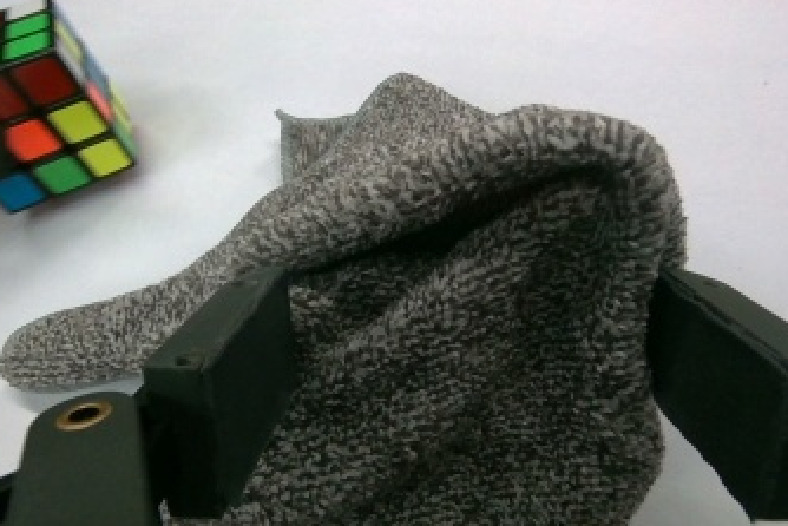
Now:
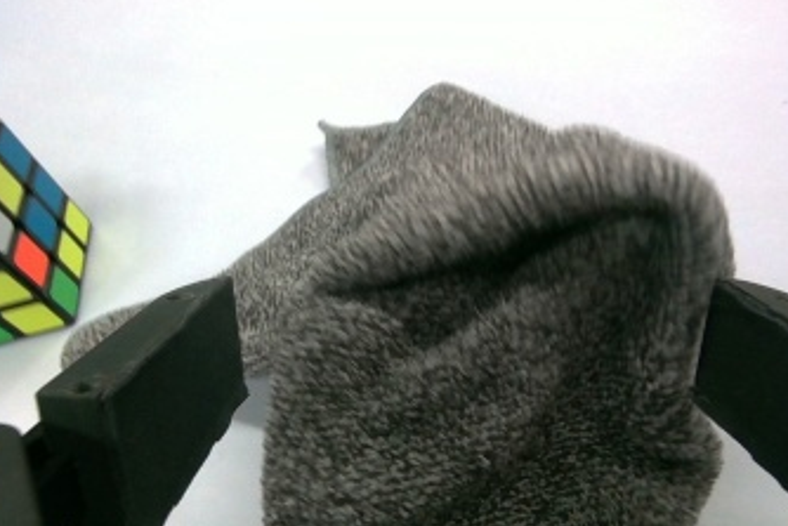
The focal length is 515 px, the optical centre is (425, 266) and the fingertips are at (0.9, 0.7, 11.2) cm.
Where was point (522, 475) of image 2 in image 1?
[453, 469]
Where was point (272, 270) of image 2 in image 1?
[209, 263]
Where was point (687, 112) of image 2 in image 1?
[659, 94]
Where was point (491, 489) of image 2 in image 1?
[418, 481]
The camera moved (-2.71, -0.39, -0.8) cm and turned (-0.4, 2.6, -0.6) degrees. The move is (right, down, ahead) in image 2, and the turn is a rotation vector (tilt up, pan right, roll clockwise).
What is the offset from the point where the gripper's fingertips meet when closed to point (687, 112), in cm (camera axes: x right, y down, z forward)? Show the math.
Same point in image 1: (659, 94)
Lens distortion: small
With the camera's turn undone = (659, 94) rotated by (0.4, -2.6, 0.6) degrees = (634, 96)
Parallax in x = 634 − 687 = -53 px
Pixels from centre = 634 − 425 = 209 px
Depth = (focal length × move right − pixels from centre × move ahead) ÷ parallax = (515 × (-2.71) − 209 × (-0.8)) ÷ (-53) = (-1395.65 − (-167.2)) ÷ (-53) = -1228.45 ÷ (-53) = 23.2 cm
Right of the camera = (x − centre x) × depth ÷ focal length = (687 − 425) × 23.2 ÷ 515 = 11.8 cm
Down from the camera = (y − centre y) × depth ÷ focal length = (112 − 266) × 23.2 ÷ 515 = -6.9 cm
From the fingertips = (right, down, depth) − fingertips = (11.8, -6.9, 23.2) − (0.9, 0.7, 11.2) = (10.9, -7.6, 12.0) cm
Would the fingertips close on that exact spot? no
